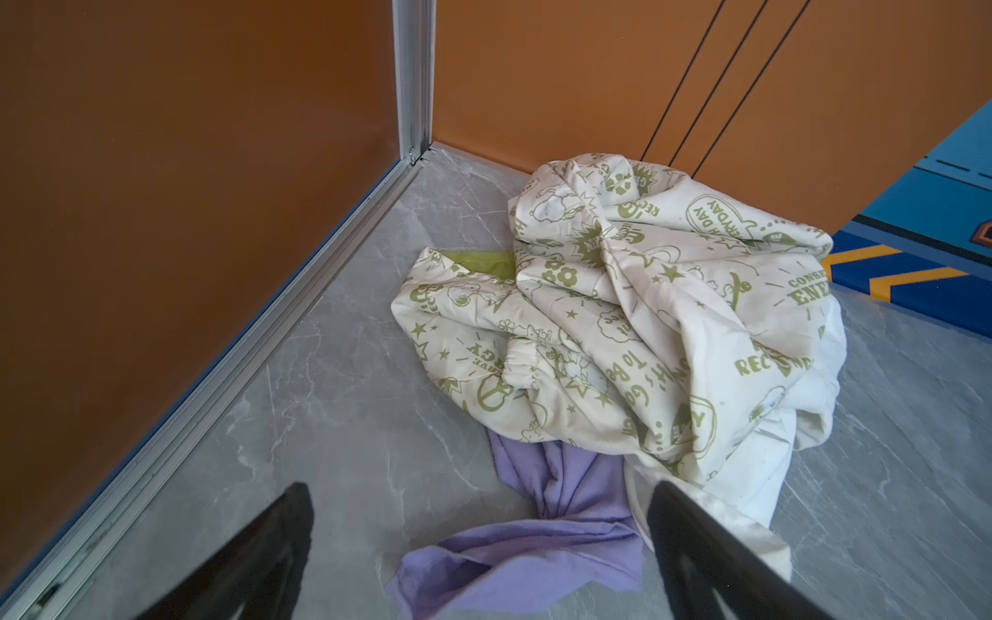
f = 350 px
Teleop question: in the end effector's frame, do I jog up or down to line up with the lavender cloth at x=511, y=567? down
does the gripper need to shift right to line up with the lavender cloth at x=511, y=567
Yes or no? yes
